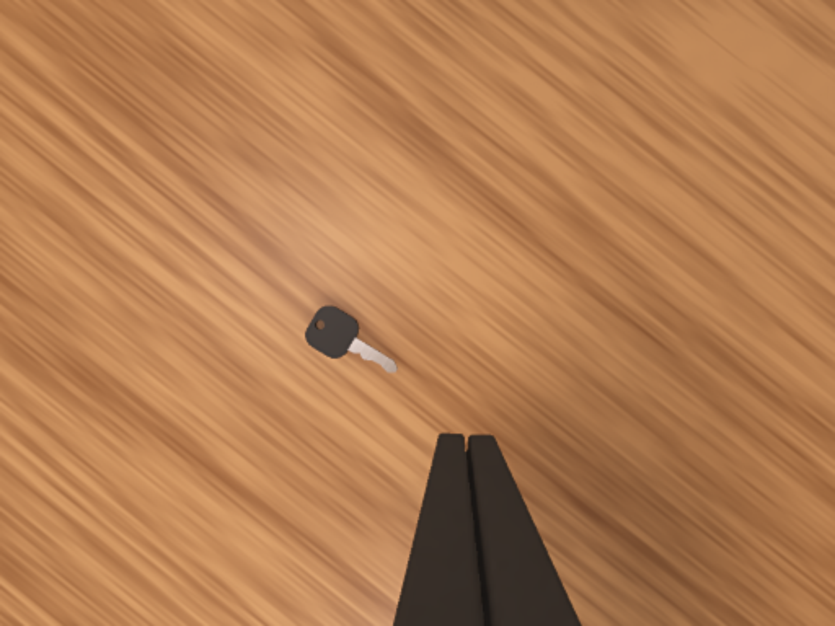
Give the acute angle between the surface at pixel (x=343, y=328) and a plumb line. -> 90°
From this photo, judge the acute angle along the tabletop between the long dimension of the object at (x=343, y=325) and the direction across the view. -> 31°
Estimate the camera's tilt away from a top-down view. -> 2°
